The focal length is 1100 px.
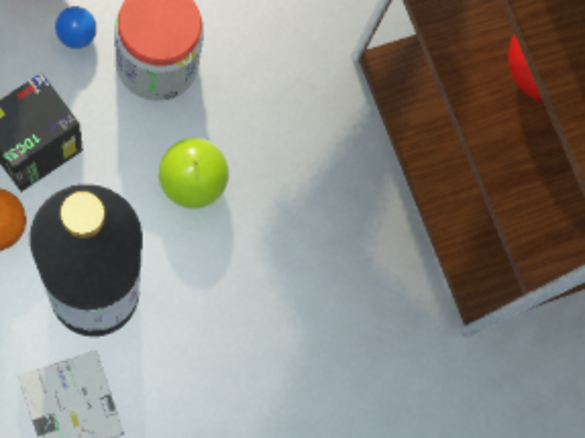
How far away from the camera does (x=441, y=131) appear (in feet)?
3.81

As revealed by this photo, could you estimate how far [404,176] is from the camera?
1.15 m

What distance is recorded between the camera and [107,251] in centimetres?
81.7

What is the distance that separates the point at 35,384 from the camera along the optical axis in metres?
1.02

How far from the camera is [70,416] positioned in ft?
3.34

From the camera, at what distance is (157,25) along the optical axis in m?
1.04

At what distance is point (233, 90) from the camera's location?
3.773 ft

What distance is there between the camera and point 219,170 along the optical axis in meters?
1.07
